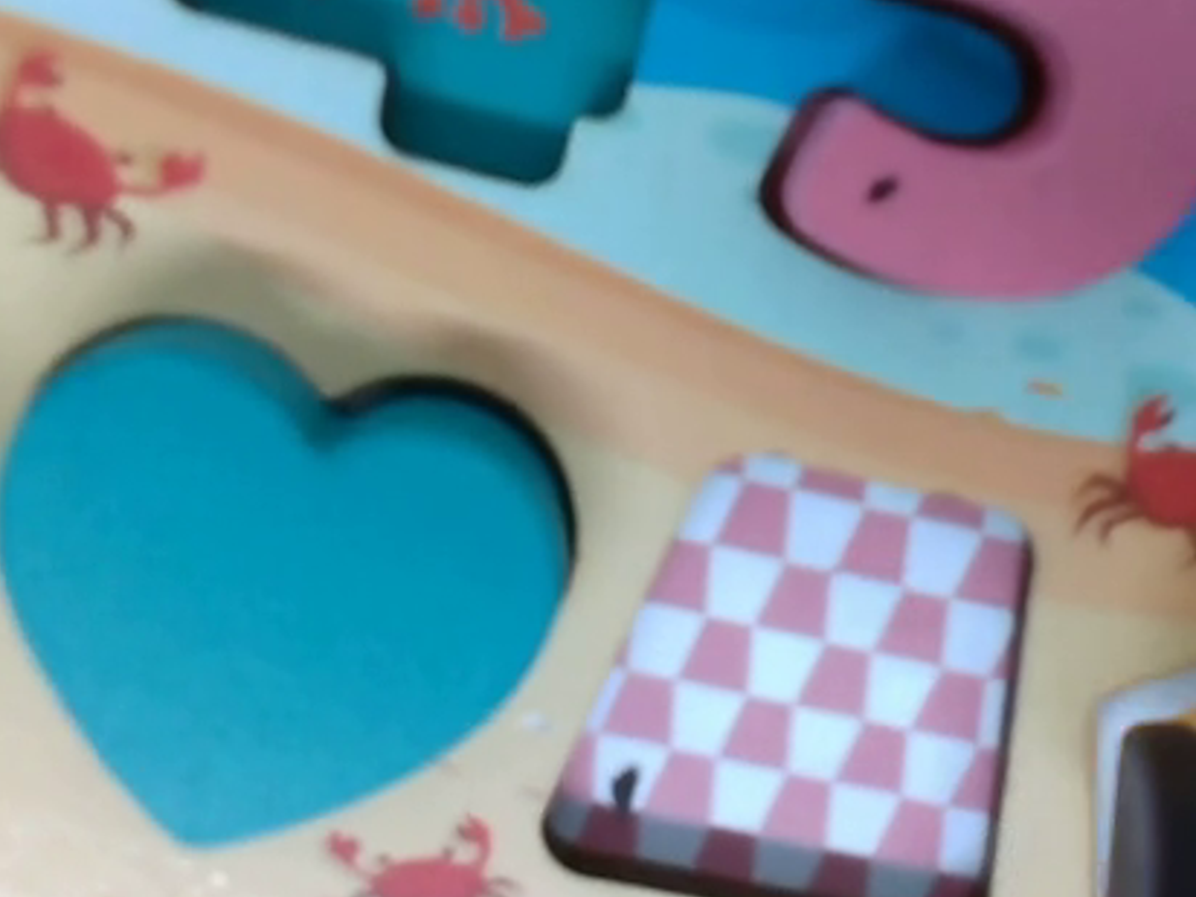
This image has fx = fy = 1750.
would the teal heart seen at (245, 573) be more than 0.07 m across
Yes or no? no
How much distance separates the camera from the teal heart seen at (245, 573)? 0.095 m
